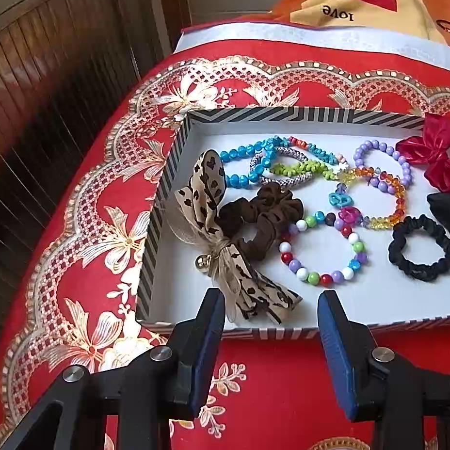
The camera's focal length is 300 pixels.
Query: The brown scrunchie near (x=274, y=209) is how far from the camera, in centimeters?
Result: 23.7 centimeters
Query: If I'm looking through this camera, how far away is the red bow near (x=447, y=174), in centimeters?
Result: 25.8 centimeters
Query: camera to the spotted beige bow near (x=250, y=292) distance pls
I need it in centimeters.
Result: 20.4 centimeters
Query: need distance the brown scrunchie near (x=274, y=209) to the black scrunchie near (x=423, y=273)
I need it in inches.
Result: 5.2 inches
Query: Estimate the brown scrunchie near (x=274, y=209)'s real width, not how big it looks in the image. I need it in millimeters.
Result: 44 millimeters
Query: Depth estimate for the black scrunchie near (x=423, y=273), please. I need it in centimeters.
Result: 22.1 centimeters
